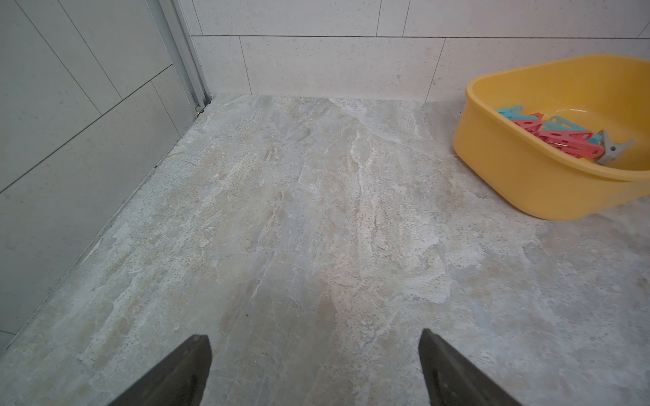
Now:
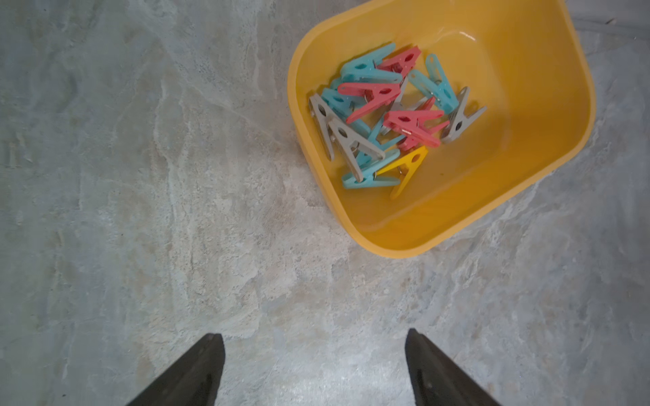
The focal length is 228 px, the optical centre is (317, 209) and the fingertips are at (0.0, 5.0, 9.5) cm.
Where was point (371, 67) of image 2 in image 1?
[515, 112]
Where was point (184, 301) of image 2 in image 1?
[368, 252]
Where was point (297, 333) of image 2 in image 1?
[503, 313]
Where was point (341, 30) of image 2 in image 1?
[488, 83]
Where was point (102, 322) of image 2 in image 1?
[296, 255]
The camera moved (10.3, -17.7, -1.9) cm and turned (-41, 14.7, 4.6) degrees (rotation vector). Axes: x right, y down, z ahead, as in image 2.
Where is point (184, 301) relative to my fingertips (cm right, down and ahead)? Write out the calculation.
In image 1: (368, 252)
Lens distortion: small
Corrected for the turn = (368, 252) rotated by (41, -14.7, -4.6) degrees = (305, 73)
Shift in y = 73 - 301 = -228 px
Pixels from centre = 73 - 209 = -136 px
Depth = (focal length · move down - pixels from centre · move ahead) / shift = (228 · (-17.7) - (-136) · (-1.9)) / (-228) = (-4035.6 - 258.4) / (-228) = -4294 / (-228) = 18.8 cm
Right of the camera ≈ -10.9 cm
Down from the camera ≈ 7.1 cm
From the fingertips = (right, down, depth) - fingertips = (-10.9, 7.1, 18.8) - (0.0, 5.0, 9.5) = (-10.9, 2.1, 9.3) cm
Would the fingertips close on that exact spot? no
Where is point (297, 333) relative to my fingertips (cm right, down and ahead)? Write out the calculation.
In image 1: (503, 313)
Lens distortion: small
Corrected for the turn = (503, 313) rotated by (41, -14.7, -4.6) degrees = (417, 128)
Shift in y = 128 - 333 = -205 px
Pixels from centre = 128 - 209 = -81 px
Depth = (focal length · move down - pixels from centre · move ahead) / shift = (228 · (-17.7) - (-81) · (-1.9)) / (-205) = (-4035.6 - 153.9) / (-205) = -4189.5 / (-205) = 20.4 cm
Right of the camera ≈ -1.8 cm
Down from the camera ≈ 10.4 cm
From the fingertips = (right, down, depth) - fingertips = (-1.8, 10.4, 20.4) - (0.0, 5.0, 9.5) = (-1.8, 5.4, 10.9) cm
Would the fingertips close on that exact spot? no
